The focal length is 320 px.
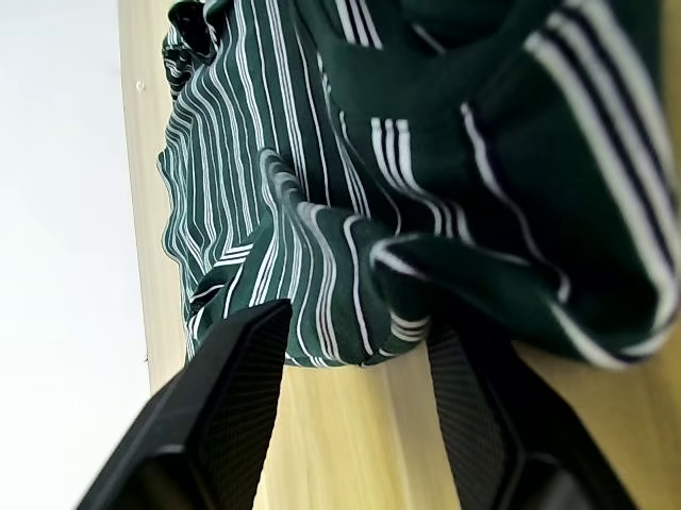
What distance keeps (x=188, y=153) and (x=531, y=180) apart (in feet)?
0.877

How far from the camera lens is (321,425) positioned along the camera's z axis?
160mm

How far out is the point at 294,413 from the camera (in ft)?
0.589

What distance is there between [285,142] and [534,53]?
0.100 meters

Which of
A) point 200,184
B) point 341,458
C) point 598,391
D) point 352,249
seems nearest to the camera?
point 598,391

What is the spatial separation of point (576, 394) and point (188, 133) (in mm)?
294

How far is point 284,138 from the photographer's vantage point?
139mm

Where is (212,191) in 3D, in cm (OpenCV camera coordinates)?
(-9.6, -6.1, 23.2)

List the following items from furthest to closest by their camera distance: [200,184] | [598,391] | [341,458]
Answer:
[200,184], [341,458], [598,391]

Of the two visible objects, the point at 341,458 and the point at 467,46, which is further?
the point at 341,458

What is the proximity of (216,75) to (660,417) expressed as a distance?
24.8 centimetres

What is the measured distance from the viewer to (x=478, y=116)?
7.2 centimetres

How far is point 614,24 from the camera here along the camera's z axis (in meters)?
0.054

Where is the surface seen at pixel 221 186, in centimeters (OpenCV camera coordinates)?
(-8.2, -6.0, 21.3)

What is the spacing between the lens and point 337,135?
0.111 m

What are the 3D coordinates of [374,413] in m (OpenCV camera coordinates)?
(0.012, 0.056, 0.131)

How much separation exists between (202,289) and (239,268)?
0.051m

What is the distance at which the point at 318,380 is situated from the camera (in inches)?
6.32

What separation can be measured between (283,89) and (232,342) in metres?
0.118

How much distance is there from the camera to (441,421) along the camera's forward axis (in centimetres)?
7.7

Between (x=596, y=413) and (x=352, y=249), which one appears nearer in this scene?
(x=596, y=413)

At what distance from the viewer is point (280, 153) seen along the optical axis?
0.467 ft

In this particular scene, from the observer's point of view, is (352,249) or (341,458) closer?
(352,249)
